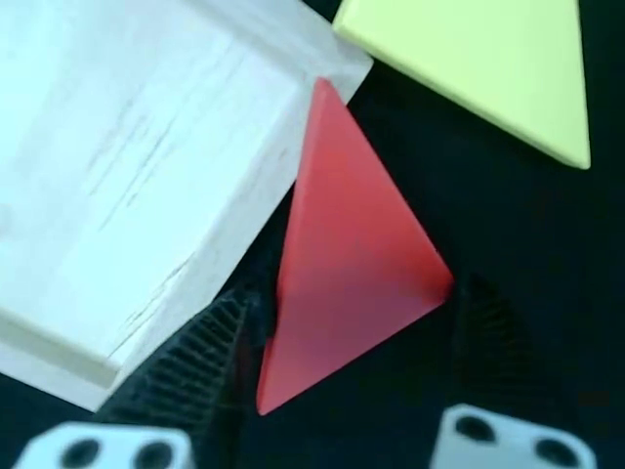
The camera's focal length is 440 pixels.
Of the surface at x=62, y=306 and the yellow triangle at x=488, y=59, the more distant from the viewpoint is the surface at x=62, y=306.
